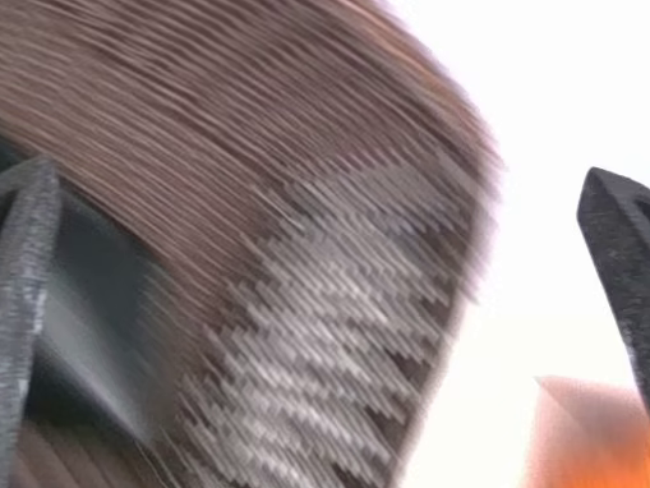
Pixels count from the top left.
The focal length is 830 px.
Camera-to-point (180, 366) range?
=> 32.3 cm
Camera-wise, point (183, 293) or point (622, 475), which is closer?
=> Point (183, 293)
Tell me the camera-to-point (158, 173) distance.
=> 31.7 cm
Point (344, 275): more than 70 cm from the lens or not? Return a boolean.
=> False
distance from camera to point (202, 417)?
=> 31.3 cm
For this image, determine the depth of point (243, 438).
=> 30.1 cm
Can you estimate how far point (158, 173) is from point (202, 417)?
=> 9.5 cm
